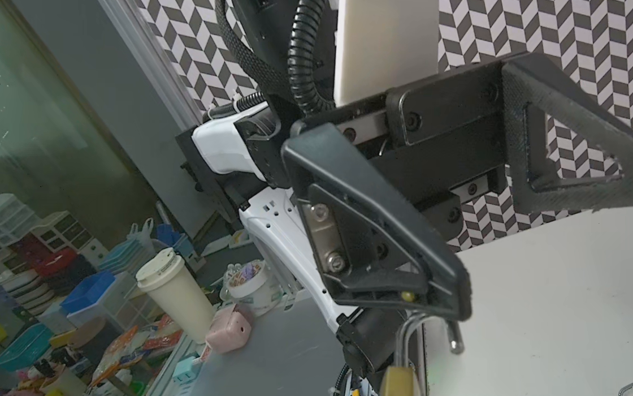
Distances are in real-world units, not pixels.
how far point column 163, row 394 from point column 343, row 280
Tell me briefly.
Approximately 763 mm.
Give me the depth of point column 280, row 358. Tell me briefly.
681 mm.
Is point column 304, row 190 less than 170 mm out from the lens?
Yes.
